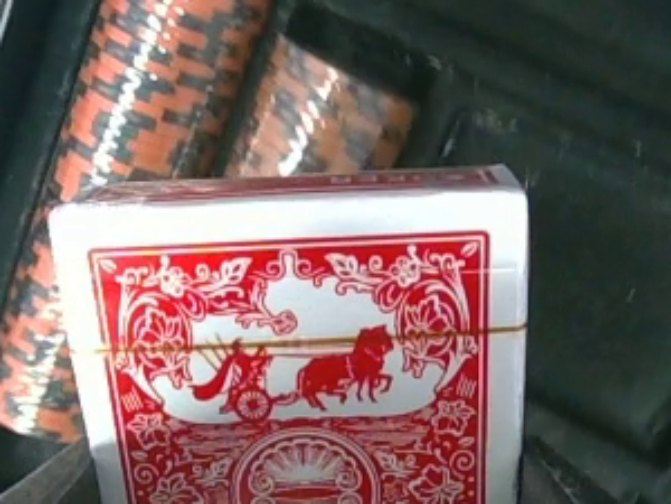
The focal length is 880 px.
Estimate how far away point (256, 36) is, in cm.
22.0
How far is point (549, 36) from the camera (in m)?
0.18
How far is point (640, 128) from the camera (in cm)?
20.1
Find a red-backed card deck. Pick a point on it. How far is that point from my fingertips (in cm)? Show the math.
Where the fingertips would meet: pixel (321, 457), depth: about 14.9 cm
Red-backed card deck: pixel (296, 348), depth: about 12.3 cm
Forward = object depth - fingertip depth = 12.3 - 14.9 = -2.6 cm
Right of the fingertips: about -0.3 cm
Down from the fingertips: about -1.9 cm
Distance = sqrt(forward^2 + right^2 + down^2) = sqrt((-2.6)^2 + (-0.3)^2 + (-1.9)^2) = 3.2 cm
